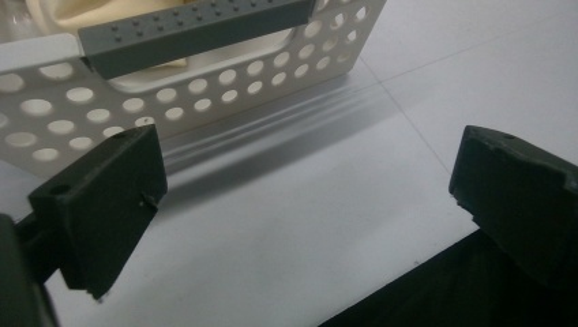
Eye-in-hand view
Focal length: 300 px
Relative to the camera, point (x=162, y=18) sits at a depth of 9 cm.
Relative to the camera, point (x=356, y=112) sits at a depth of 19 cm.
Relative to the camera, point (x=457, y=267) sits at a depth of 15 cm.
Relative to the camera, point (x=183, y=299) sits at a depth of 13 cm.
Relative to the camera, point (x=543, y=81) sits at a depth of 22 cm.
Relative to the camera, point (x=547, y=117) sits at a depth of 20 cm.
